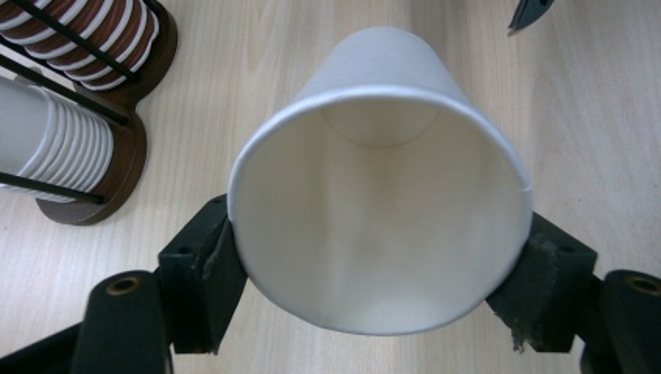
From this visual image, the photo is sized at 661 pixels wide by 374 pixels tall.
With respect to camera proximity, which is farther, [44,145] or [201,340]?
[44,145]

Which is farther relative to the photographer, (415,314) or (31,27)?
(31,27)

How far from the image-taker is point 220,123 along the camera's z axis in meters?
0.253

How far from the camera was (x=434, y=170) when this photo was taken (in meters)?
0.114

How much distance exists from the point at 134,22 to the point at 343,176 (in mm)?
232

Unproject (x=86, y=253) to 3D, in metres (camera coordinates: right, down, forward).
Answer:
(-0.188, 0.051, 0.258)

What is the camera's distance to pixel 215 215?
8.1cm

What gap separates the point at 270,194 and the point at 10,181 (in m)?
0.198

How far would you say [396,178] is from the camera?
5.15 inches

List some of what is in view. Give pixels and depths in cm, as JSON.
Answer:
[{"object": "cup", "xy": [382, 211], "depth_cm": 11.7}, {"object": "holder", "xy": [117, 156], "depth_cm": 25.8}]

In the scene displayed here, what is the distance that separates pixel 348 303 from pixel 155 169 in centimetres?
22.5

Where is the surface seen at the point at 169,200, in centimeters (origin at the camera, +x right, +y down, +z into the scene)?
(-11.9, 1.0, 24.9)

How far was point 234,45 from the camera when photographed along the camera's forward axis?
27.0 cm

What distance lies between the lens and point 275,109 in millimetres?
243

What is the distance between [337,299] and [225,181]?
0.559 ft

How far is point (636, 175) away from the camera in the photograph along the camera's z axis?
0.169 metres

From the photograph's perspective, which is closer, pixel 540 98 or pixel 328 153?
pixel 328 153

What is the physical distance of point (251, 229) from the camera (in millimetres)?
85
